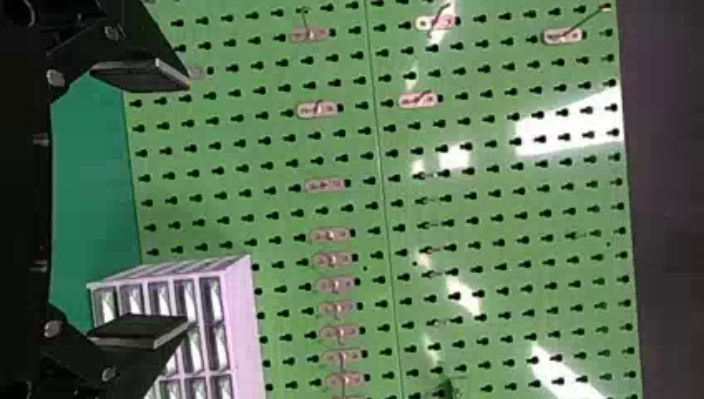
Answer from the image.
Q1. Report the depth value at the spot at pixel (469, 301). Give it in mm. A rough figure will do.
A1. Roughly 727 mm

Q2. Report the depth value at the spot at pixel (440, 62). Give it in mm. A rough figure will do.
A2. Roughly 708 mm

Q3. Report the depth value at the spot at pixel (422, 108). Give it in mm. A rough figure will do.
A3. Roughly 711 mm

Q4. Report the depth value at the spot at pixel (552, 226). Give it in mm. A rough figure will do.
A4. Roughly 722 mm

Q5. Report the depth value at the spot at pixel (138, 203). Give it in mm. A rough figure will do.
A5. Roughly 717 mm

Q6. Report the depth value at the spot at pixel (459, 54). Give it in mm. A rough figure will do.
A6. Roughly 707 mm

